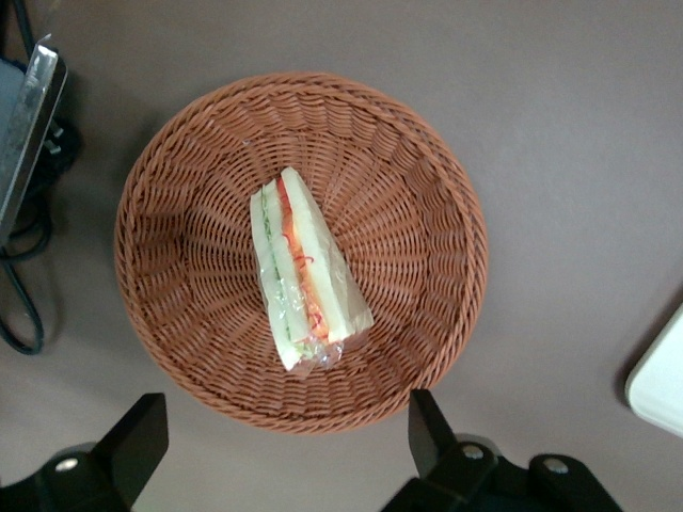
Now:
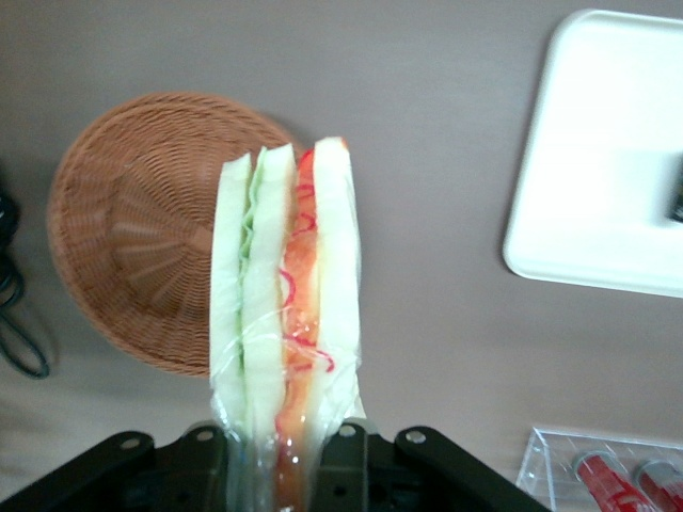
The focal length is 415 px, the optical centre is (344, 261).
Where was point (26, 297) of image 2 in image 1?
[46, 252]
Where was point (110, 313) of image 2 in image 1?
[158, 311]
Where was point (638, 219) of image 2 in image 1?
out of view
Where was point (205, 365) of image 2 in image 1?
[252, 408]
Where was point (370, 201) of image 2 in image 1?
[506, 276]
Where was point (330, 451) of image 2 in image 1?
on the gripper
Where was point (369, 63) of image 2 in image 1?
[570, 126]
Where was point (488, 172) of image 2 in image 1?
[646, 288]
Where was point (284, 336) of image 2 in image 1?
moved
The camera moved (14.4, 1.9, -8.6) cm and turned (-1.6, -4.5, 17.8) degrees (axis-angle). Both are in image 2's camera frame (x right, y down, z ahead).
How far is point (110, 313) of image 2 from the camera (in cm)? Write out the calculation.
Match in image 1: (158, 311)
Lens distortion: small
Without the rotation = (158, 311) rotated by (1.6, 4.5, -17.8) degrees = (217, 346)
Shift in x = 217 - 110 = 107 px
Pixels from centre = 217 - 344 = -127 px
Depth = (focal length * move right - pixels from centre * move ahead) / shift = (415 * 14.4 - (-127) * (-8.6)) / 107 = (5976 - 1092.2) / 107 = 4883.8 / 107 = 45.6 cm
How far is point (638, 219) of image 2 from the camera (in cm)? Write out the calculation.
Match in image 1: out of view, so can't triangulate
Estimated depth ~ 44.4 cm
